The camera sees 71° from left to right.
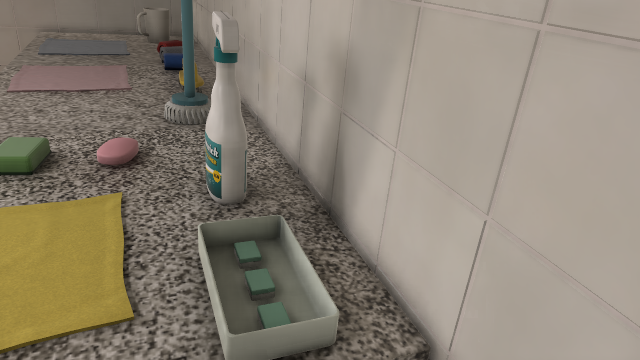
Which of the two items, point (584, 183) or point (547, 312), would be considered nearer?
point (584, 183)

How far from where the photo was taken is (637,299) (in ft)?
0.866

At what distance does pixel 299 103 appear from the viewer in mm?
788

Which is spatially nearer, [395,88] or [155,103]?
[395,88]

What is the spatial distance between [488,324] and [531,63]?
0.215 meters

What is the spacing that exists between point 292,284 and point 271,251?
71 mm

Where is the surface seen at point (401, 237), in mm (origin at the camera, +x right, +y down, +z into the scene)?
(91, 64, 506)

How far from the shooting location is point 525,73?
327 mm

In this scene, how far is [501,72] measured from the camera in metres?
0.348

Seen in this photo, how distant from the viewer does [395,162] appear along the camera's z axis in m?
0.507

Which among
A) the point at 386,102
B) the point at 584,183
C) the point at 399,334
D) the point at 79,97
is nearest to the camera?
the point at 584,183

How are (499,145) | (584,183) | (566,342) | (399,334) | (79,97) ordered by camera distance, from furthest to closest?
(79,97), (399,334), (499,145), (566,342), (584,183)

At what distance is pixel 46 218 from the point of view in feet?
1.993

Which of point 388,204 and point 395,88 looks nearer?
point 395,88

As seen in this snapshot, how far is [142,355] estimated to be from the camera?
421 millimetres

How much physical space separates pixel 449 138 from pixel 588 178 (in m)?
0.141

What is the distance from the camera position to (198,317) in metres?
0.472

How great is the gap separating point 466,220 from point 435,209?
1.79 inches

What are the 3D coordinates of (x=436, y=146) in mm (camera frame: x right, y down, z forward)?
(111, -32, 432)

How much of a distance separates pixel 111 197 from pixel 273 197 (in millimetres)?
241

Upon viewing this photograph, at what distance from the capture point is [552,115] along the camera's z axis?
30.8 centimetres

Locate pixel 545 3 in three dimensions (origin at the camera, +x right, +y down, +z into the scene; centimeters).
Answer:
(15.3, -11.9, 30.6)

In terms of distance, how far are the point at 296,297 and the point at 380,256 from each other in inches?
4.63
